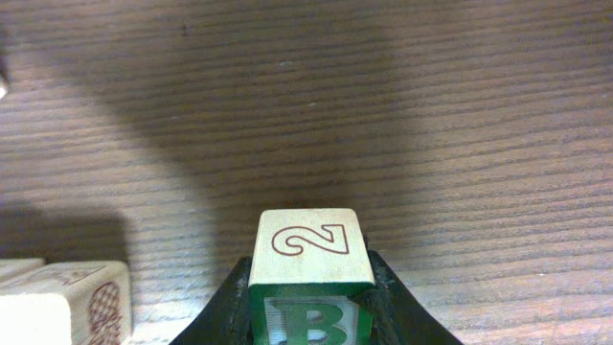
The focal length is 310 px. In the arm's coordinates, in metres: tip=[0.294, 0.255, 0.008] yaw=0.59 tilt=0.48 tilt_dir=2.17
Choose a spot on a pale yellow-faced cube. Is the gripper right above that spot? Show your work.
Pale yellow-faced cube: pixel (20, 264)
Where the gripper would land: (302, 285)
Error right in the picture ≈ -0.095 m
Error up in the picture ≈ 0.004 m
Picture right, in the arm's axes = (cos(yaw), sin(yaw)) = (cos(0.59), sin(0.59)) = (0.831, 0.556)
Picture up, in the arm's axes = (-sin(yaw), cos(yaw)) = (-0.556, 0.831)
Move = error right × picture right + error up × picture up = -0.095 × (0.831, 0.556) + 0.004 × (-0.556, 0.831) = (-0.081, -0.049) m
Target = tip + move = (0.294, 0.255) + (-0.081, -0.049) = (0.213, 0.206) m
Length of the move = √((-0.081)² + (-0.049)²) = 0.095 m
Lined up (within 0.02 m)? 0.095 ≥ 0.02, so no
